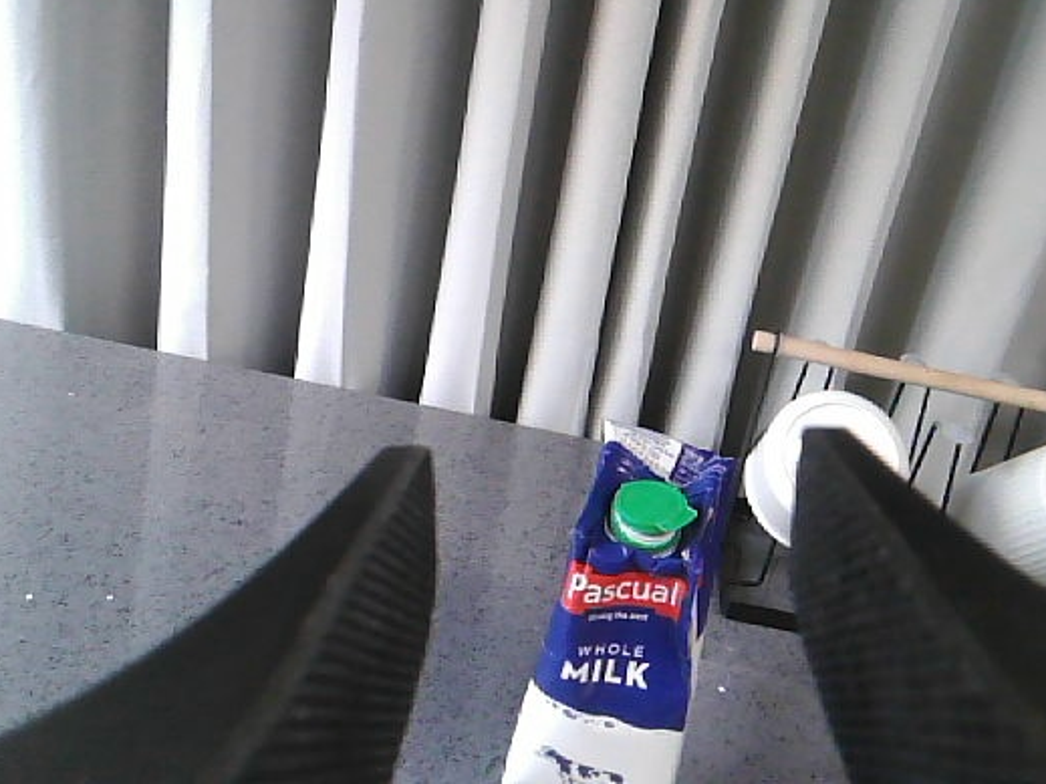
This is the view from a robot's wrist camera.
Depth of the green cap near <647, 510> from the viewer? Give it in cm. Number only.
40.9
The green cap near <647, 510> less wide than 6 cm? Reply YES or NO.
YES
